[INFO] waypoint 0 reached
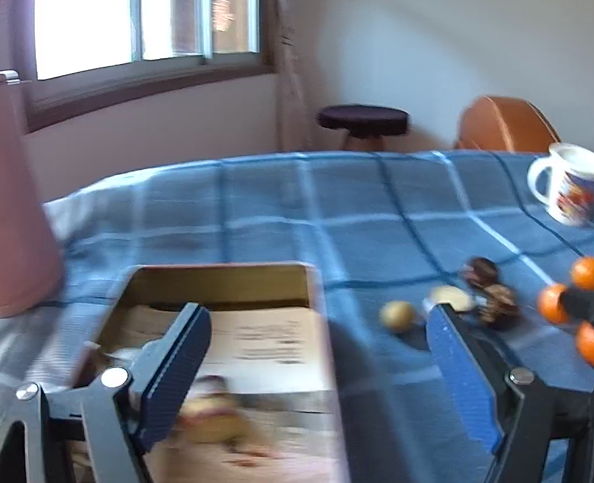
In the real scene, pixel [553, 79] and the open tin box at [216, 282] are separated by 266 centimetres, point to point.
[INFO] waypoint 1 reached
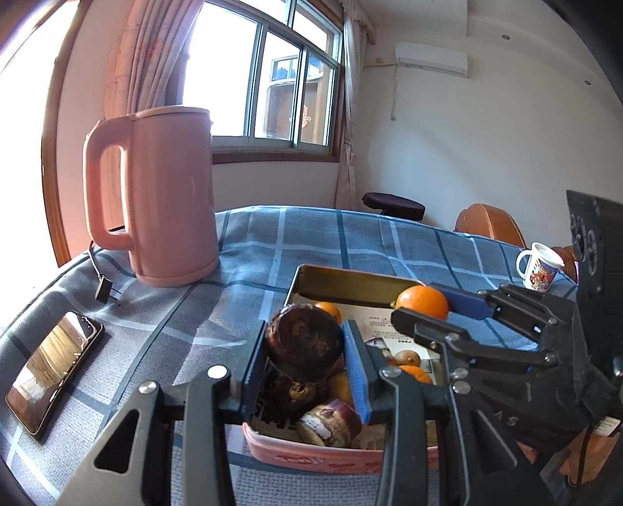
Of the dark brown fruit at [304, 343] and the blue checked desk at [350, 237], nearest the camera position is the dark brown fruit.
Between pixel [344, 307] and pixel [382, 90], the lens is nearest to pixel [344, 307].
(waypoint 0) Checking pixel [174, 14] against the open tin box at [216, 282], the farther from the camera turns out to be pixel [174, 14].
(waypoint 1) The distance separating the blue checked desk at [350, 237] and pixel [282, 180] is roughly 135 centimetres.
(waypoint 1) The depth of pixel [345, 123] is 205 centimetres.
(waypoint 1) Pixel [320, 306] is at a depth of 22 centimetres.
